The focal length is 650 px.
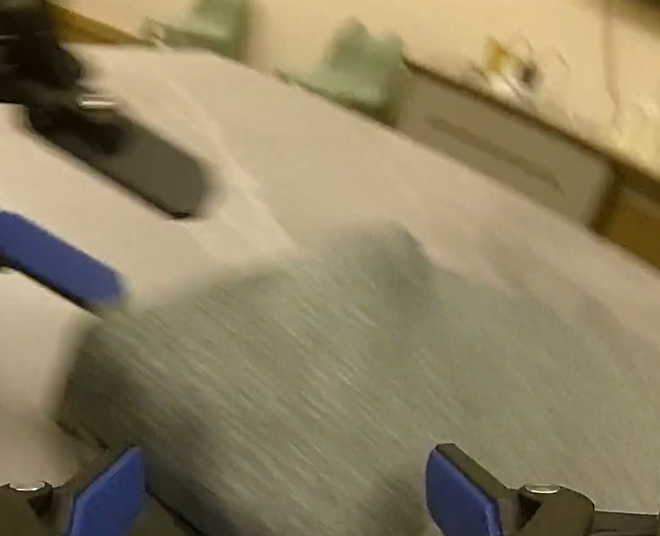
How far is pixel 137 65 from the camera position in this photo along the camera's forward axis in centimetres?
70.4

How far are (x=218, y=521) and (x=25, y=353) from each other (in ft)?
0.353

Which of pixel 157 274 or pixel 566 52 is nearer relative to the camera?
pixel 157 274

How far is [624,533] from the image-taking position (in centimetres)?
8.4

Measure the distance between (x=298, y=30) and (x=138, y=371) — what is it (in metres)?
2.547

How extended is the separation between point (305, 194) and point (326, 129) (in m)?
0.214

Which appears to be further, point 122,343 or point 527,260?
point 527,260

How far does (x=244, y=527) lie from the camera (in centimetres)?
16.5

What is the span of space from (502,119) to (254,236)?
4.651 ft

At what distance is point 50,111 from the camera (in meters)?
0.160

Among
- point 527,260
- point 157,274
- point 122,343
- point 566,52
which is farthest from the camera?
point 566,52

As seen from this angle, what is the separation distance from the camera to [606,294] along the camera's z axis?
474mm

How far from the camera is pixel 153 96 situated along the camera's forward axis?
0.590 m

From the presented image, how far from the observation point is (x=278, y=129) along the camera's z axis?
605 millimetres

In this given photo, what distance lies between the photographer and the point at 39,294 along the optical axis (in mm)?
258

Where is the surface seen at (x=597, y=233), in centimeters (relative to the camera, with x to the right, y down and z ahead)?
(65.1, -9.2, 151.1)

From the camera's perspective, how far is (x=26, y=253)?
0.673 ft

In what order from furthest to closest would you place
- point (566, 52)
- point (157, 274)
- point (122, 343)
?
point (566, 52) → point (157, 274) → point (122, 343)

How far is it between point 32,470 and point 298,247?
8.79 inches

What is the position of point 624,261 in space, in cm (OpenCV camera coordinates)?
(27.8, -1.0, 57.7)

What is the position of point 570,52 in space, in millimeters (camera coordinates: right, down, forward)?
(746, -678, 1874)
